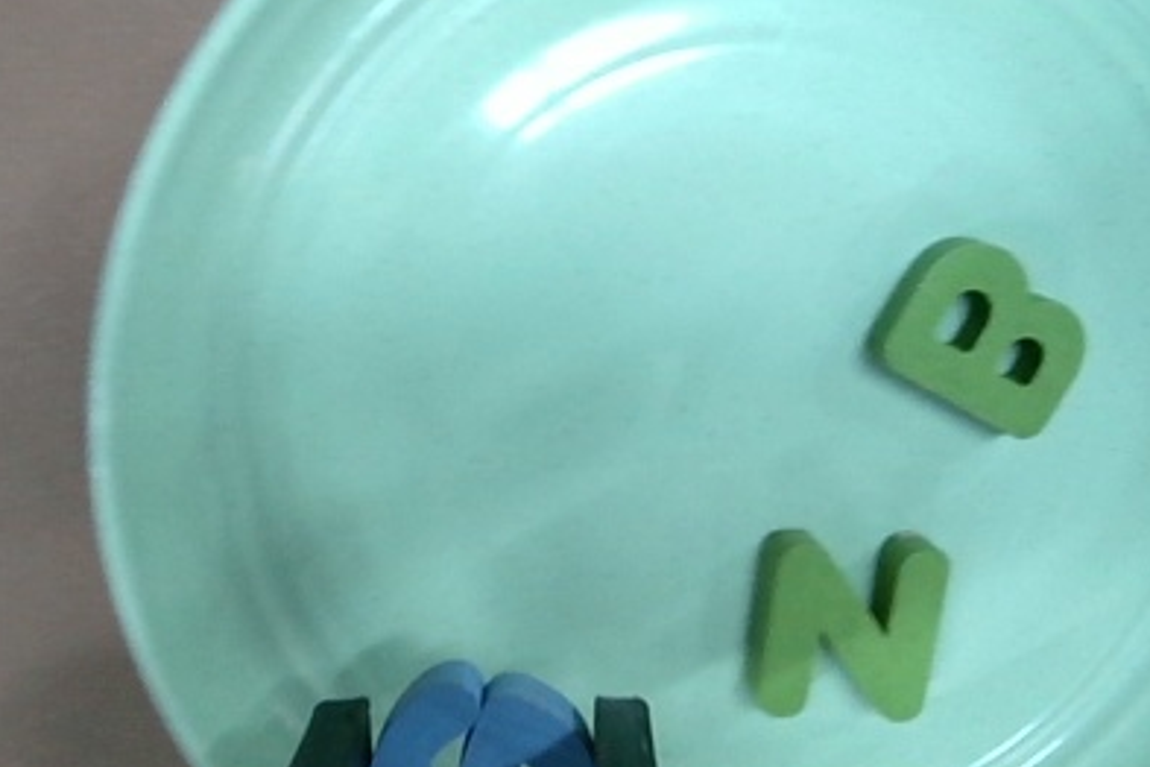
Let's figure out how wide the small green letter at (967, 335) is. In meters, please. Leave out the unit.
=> 0.031
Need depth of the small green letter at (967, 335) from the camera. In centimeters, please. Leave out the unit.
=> 18.1
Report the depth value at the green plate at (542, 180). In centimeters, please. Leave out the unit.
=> 17.6
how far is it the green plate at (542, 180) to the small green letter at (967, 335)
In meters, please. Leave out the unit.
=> 0.072
